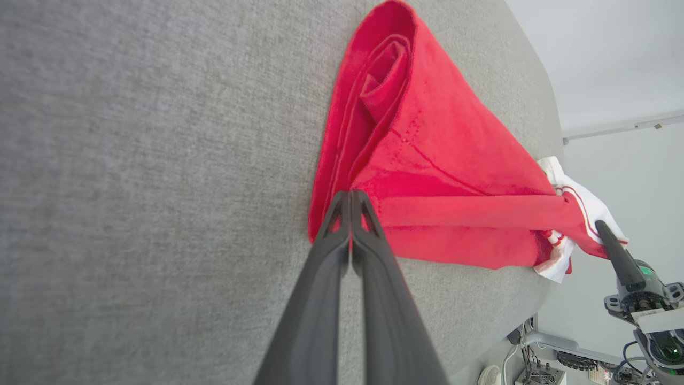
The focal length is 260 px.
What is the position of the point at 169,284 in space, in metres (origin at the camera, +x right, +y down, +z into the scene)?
(-0.051, 0.030, 0.077)

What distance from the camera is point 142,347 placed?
7.3 centimetres

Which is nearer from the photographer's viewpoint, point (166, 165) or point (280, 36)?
point (166, 165)

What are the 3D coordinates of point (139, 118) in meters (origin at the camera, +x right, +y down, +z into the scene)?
(-0.056, -0.018, 0.072)

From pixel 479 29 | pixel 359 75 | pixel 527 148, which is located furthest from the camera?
pixel 527 148

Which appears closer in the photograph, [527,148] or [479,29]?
[479,29]

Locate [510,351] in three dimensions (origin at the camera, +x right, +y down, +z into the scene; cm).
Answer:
(65.6, 64.4, 96.9)

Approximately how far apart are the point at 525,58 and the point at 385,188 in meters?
0.372

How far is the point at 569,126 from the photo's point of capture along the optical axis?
3.294 ft

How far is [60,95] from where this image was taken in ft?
0.200

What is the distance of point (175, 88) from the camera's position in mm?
77

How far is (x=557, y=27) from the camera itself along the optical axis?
22.12 inches

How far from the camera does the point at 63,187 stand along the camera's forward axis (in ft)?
0.202

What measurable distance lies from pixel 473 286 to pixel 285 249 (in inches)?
7.13

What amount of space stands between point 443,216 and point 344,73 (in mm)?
93

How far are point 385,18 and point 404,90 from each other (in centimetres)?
4.2

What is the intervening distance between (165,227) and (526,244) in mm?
303

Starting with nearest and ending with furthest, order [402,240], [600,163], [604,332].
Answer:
1. [402,240]
2. [604,332]
3. [600,163]

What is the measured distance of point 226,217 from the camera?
87mm

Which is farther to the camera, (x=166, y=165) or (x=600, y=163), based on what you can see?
(x=600, y=163)

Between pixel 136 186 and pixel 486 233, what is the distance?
0.211 meters

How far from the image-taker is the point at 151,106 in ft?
0.241

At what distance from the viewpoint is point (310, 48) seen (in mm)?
109
